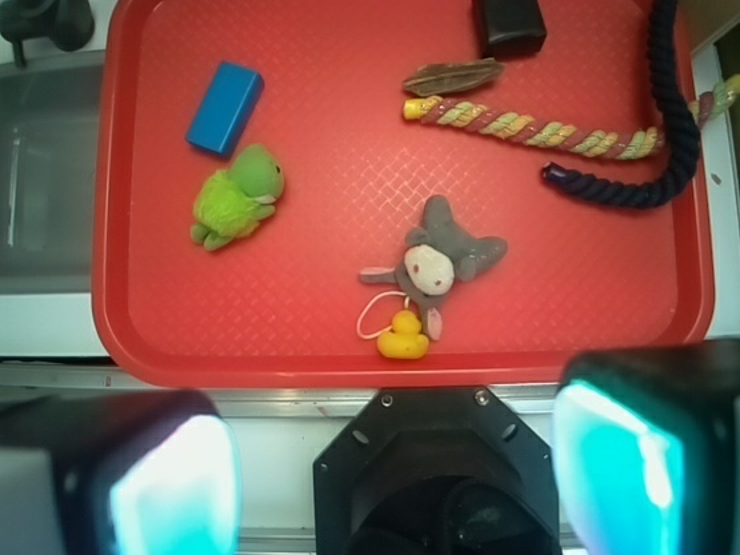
Within the frame, could more equal-width items be lined up side by side to the right of the blue block seen at (x=236, y=88) than to its left?
[A] no
[B] yes

[B]

If the image centre were the origin and the x-axis pointed right, would the fuzzy green plush seen at (x=236, y=199)'s x value be positive or negative?
[A] positive
[B] negative

[B]

After mirroring the image left-to-right, is the blue block seen at (x=236, y=88) on the left or right side?
[A] left
[B] right

[B]

With y measured upward from the image's bottom edge, is the y of the blue block seen at (x=236, y=88) less than the y of the fuzzy green plush seen at (x=236, y=199)?
[A] no
[B] yes

[A]

